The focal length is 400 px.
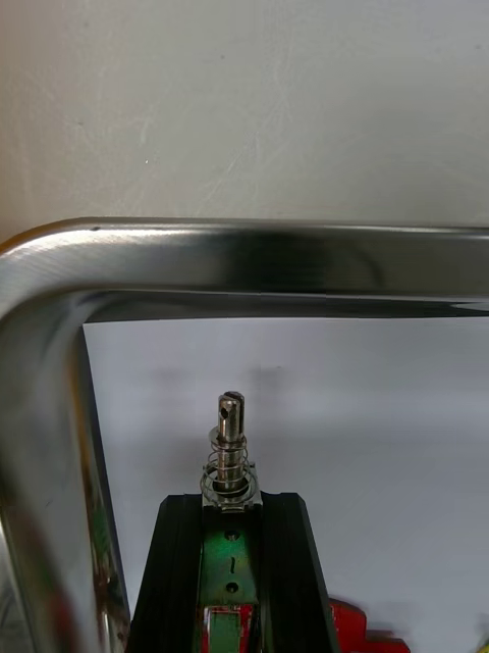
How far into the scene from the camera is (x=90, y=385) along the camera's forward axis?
0.349 ft

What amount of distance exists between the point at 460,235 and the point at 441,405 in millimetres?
61

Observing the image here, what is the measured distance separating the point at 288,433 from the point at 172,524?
0.04 m

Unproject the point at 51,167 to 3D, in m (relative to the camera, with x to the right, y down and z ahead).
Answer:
(-0.043, -0.035, 0.093)

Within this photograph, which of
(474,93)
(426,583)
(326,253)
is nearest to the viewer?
(326,253)

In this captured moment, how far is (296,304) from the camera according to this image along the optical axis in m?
0.10

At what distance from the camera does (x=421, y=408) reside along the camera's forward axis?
0.361 feet

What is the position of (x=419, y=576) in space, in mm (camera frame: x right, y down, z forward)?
(61, 86, 131)

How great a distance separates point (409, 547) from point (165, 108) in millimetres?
145

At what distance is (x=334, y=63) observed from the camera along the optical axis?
0.281 feet

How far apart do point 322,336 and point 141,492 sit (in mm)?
71

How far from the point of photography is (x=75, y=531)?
0.11 meters

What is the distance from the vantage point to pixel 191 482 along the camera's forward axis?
0.388ft

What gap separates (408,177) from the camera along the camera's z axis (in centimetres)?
9.3

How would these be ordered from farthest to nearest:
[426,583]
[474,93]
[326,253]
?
[426,583] → [474,93] → [326,253]

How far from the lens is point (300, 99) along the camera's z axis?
0.09 metres

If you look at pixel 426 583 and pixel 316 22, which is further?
pixel 426 583

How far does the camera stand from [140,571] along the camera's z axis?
0.13 metres

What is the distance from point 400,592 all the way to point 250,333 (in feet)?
0.35

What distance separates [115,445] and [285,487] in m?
0.05

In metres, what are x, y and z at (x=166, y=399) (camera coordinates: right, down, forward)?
(-0.019, 0.023, 0.109)

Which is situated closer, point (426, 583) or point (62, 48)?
point (62, 48)
